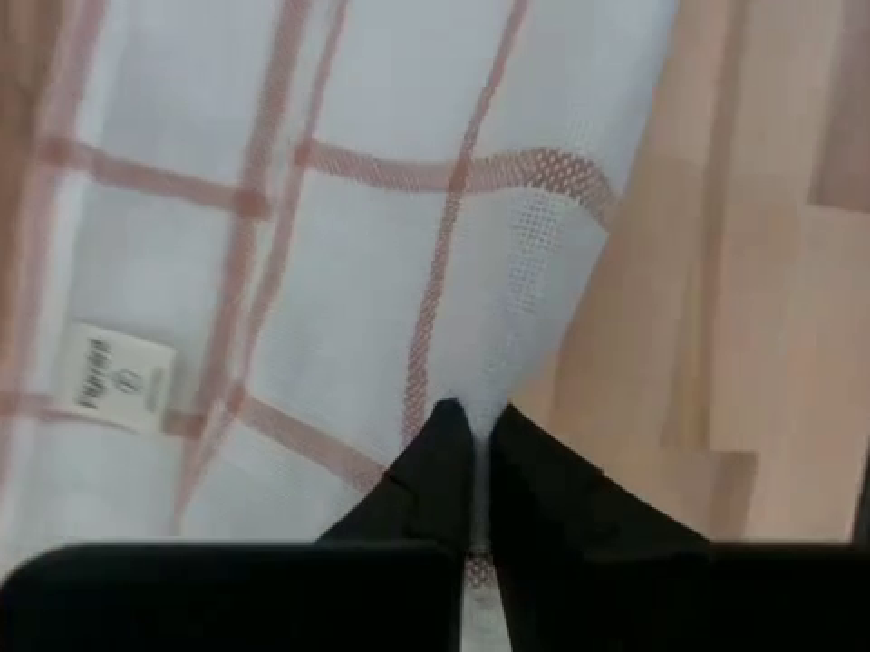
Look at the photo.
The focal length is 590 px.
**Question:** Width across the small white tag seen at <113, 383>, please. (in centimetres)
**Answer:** 3.0 cm

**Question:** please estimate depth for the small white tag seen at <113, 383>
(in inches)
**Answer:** 6.4 in

